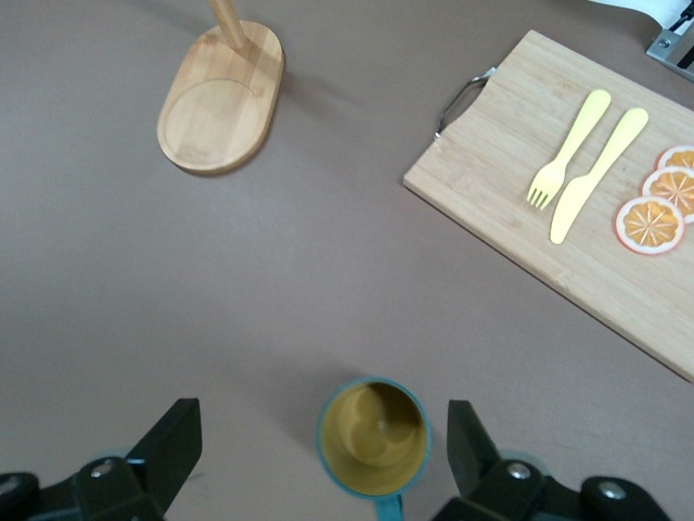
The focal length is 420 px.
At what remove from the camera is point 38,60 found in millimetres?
575

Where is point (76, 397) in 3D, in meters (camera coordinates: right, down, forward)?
(-0.284, 0.138, 0.432)

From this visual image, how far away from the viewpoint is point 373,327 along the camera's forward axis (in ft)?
1.373

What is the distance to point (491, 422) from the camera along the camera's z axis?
0.381 m

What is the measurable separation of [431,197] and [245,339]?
24.0 centimetres

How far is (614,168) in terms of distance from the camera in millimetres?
420

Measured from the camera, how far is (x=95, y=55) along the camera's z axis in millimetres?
566

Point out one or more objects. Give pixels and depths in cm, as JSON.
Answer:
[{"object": "cup", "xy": [374, 436], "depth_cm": 37.5}]

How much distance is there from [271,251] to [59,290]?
0.815 feet

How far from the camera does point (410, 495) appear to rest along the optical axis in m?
0.372

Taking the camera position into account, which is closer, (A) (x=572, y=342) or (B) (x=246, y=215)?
(A) (x=572, y=342)

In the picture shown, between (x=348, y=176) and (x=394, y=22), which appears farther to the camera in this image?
(x=394, y=22)

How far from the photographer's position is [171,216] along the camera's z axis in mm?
481

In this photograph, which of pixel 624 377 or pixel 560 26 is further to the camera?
pixel 560 26

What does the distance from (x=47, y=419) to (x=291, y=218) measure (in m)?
0.326

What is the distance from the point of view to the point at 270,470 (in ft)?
1.283

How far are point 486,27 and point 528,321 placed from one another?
14.12 inches

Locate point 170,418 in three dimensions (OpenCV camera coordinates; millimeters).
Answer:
(-58, 49, 134)
